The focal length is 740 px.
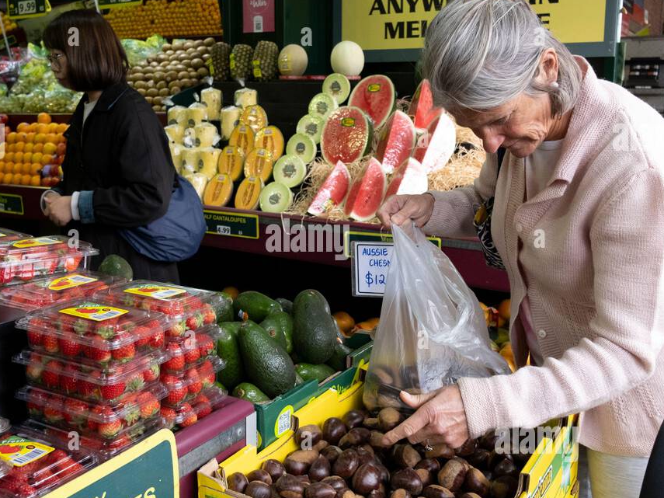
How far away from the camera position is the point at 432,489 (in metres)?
1.56

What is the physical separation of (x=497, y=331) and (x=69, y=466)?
90.9 inches

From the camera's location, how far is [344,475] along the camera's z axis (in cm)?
163

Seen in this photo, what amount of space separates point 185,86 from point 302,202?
1737 mm

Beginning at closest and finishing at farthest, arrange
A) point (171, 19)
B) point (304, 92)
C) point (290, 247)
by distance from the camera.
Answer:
point (290, 247) < point (304, 92) < point (171, 19)

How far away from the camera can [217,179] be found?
4.25 meters

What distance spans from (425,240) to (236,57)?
3189 millimetres

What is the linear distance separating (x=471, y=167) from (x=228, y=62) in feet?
6.61

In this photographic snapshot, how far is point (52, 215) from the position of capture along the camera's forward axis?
2.85 metres

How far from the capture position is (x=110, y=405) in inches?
56.5

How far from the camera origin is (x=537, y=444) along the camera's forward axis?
171cm

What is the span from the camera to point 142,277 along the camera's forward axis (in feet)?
9.71

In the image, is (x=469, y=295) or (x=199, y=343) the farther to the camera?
(x=469, y=295)

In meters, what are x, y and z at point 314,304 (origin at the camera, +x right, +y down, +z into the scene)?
(-0.06, 0.17, 2.31)

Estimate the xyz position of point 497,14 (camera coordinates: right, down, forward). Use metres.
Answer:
(0.28, -0.40, 1.30)

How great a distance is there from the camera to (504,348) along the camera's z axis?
306 centimetres

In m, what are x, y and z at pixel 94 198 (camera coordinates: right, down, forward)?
(-0.89, -0.19, 2.77)

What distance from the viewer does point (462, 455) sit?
1.74 metres

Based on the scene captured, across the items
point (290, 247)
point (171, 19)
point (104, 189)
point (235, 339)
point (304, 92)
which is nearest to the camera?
point (235, 339)

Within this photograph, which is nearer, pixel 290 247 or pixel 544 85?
pixel 544 85

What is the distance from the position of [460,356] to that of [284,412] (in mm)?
478

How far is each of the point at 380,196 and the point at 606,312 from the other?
7.83 ft
